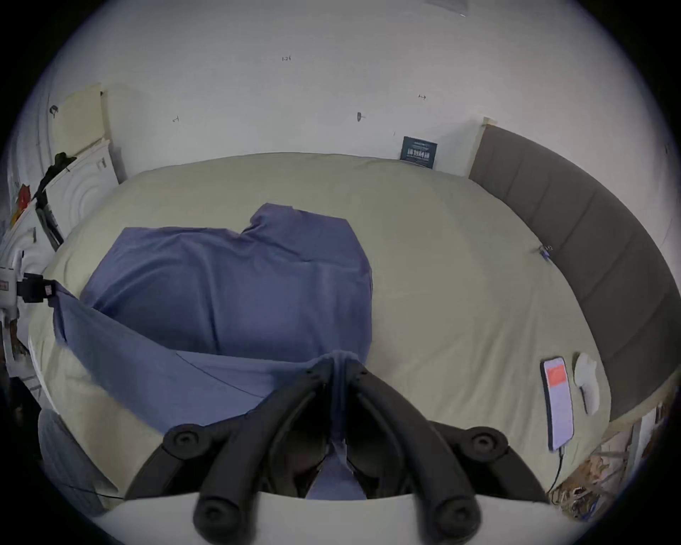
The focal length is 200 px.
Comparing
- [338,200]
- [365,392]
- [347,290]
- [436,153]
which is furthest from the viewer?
[436,153]

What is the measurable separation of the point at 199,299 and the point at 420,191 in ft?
2.021

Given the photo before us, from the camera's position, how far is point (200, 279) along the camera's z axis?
0.242 metres

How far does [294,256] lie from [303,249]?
0.017 metres

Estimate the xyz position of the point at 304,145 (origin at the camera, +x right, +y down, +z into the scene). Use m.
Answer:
(-0.172, -0.602, 0.819)

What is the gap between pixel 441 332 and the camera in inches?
9.70

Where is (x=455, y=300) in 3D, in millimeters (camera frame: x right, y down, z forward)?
(180, 43, 281)

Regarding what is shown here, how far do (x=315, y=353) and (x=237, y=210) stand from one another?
14.72 inches

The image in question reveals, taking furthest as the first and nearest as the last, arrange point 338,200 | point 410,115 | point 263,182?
point 410,115 → point 263,182 → point 338,200

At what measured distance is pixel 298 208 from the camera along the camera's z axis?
0.423 metres

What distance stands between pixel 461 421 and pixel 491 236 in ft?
1.394

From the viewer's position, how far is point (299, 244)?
28.8 centimetres

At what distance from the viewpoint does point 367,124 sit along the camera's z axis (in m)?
0.750

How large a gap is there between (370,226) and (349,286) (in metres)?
0.190

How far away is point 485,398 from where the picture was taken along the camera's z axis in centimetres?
18.1

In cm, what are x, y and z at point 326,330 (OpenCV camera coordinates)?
(-1.5, 6.1, 20.7)

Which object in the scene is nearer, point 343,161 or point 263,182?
point 263,182

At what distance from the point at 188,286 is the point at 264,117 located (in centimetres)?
88.6

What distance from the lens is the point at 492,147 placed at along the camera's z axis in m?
0.594

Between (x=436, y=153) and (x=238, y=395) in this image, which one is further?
(x=436, y=153)

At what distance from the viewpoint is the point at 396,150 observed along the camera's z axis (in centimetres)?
83.0

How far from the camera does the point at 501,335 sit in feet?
0.783

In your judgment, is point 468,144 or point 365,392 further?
point 468,144
